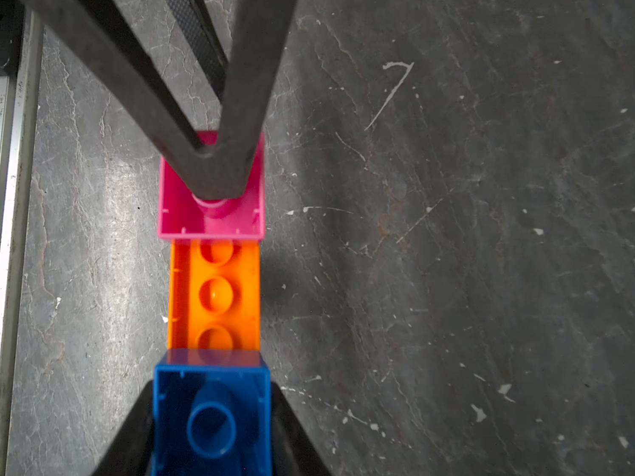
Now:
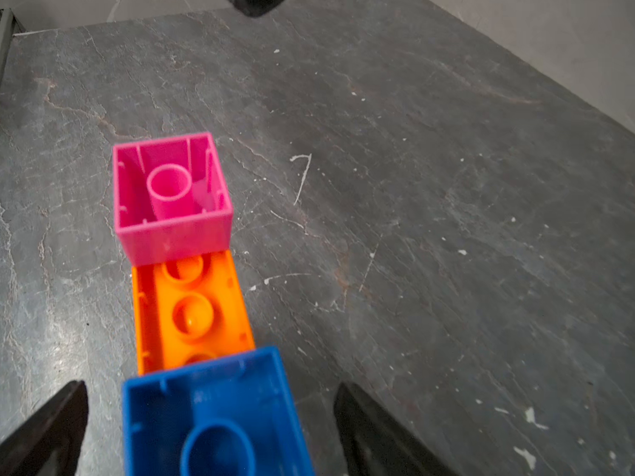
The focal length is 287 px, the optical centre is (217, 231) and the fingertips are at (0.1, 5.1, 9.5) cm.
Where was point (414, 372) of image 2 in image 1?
[414, 326]
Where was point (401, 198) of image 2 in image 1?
[501, 149]
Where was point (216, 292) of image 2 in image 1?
[240, 275]
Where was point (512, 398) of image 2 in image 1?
[497, 372]
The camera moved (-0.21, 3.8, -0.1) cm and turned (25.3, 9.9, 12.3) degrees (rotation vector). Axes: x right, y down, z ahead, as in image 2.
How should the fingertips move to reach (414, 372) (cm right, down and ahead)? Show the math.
Match in image 1: (414, 326)
Lens distortion: small
With the camera's turn undone = (414, 326) rotated by (-25.3, -9.9, -12.3) degrees = (415, 427)
Shift in y = 427 - 372 = 55 px
Pixels from centre = 427 - 231 = 196 px
Depth = (focal length × move down - pixels from centre × move ahead) / shift = (287 × 3.8 - 196 × (-0.1)) / 55 = (1090.6 - (-19.6)) / 55 = 1110.2 / 55 = 20.2 cm
Right of the camera ≈ 14.0 cm
Down from the camera ≈ 9.3 cm
From the fingertips = (right, down, depth) - fingertips = (14.0, 9.3, 20.2) - (0.1, 5.1, 9.5) = (13.9, 4.2, 10.7) cm
If I closed now, would that point be between the fingertips? no
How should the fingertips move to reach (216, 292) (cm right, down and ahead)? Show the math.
Match in image 1: (240, 275)
Lens distortion: small
With the camera's turn undone = (240, 275) rotated by (-25.3, -9.9, -12.3) degrees = (215, 422)
Shift in y = 422 - 292 = 130 px
Pixels from centre = 422 - 231 = 191 px
Depth = (focal length × move down - pixels from centre × move ahead) / shift = (287 × 3.8 - 191 × (-0.1)) / 130 = (1090.6 - (-19.1)) / 130 = 1109.7 / 130 = 8.5 cm
Right of the camera = (x - centre x) × depth / focal length = (216 - 217) × 8.5 / 287 = 0.0 cm
Down from the camera = (y - centre y) × depth / focal length = (292 - 231) × 8.5 / 287 = 1.8 cm
From the fingertips = (right, down, depth) - fingertips = (0.0, 1.8, 8.5) - (0.1, 5.1, 9.5) = (-0.1, -3.3, -1.0) cm
If I closed now, would that point be between the fingertips? no
